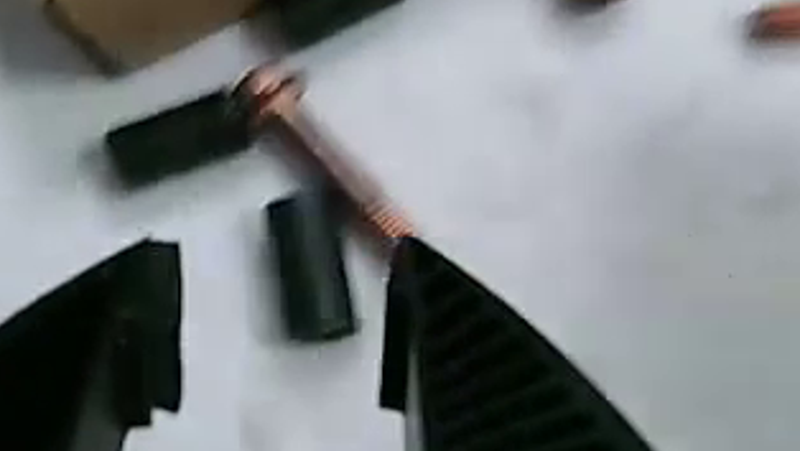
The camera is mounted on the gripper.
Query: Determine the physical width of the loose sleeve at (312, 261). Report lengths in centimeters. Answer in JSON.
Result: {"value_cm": 1.7}
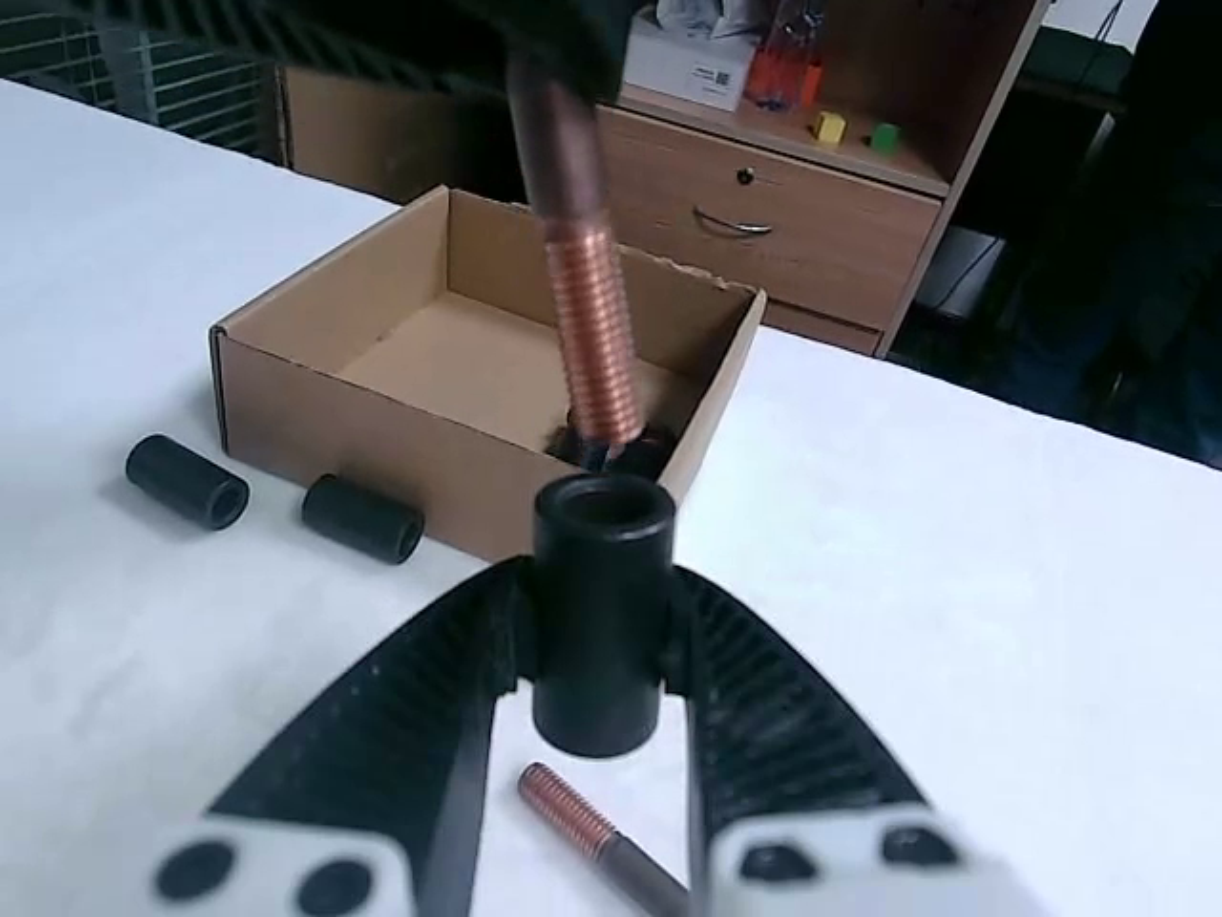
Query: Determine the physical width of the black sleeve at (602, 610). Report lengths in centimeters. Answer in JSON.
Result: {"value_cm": 2.0}
